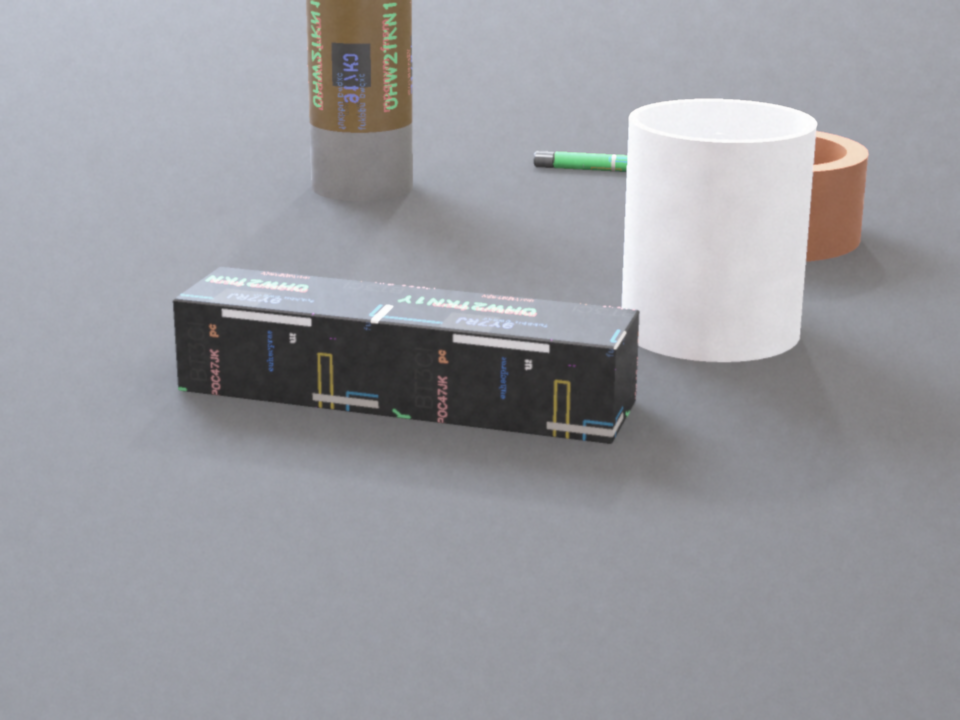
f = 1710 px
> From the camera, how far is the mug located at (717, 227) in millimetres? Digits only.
729
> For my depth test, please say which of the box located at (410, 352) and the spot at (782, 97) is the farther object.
spot at (782, 97)
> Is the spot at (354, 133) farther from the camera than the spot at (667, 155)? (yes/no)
yes
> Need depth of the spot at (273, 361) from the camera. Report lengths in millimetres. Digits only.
696
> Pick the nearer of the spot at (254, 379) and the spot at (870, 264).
spot at (254, 379)
